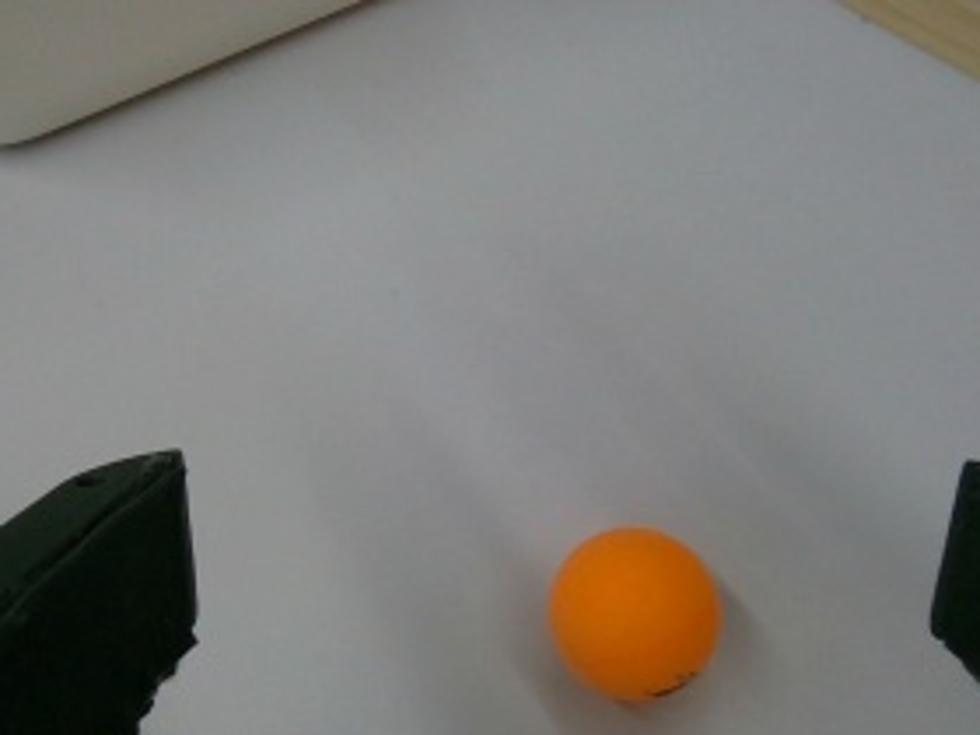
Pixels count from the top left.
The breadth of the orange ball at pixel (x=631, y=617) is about 1.6 inches.
